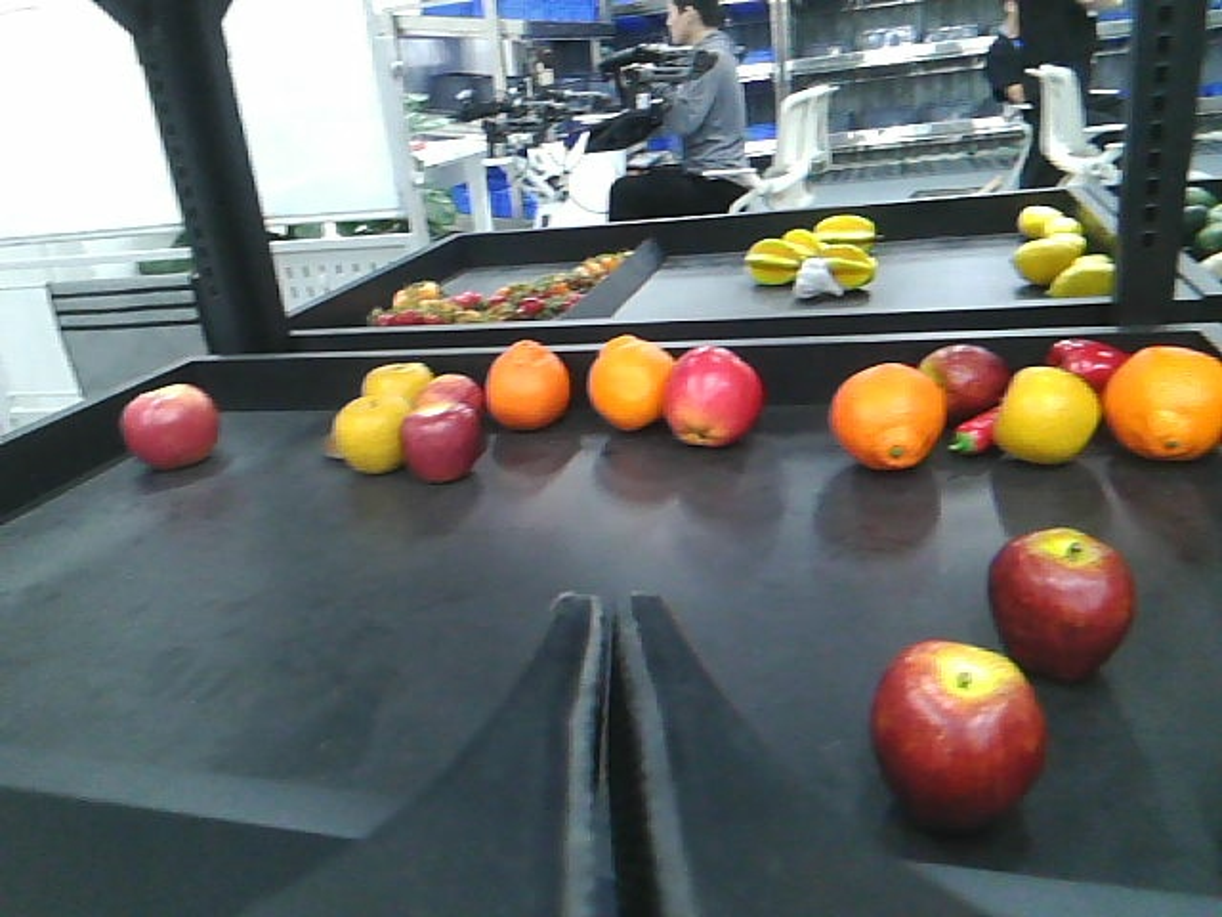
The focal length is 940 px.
Query: With col = 1 - int(2 * x / width), which index would the dark apple get, column 1 or column 0?
Result: column 0
Query: Is the sign of range_to(the lemon) minus range_to(the dark apple) positive or negative?
Result: positive
Query: If you cropped rows off the bottom of the photo one at a time, which of the dark apple or the lemon would disappear first?
Result: the dark apple
Query: Which side of the photo is the dark apple not on, right or left?
Result: left
Query: Towing the lemon and the dark apple away from the lens together, is the dark apple the trailing one?
Result: yes
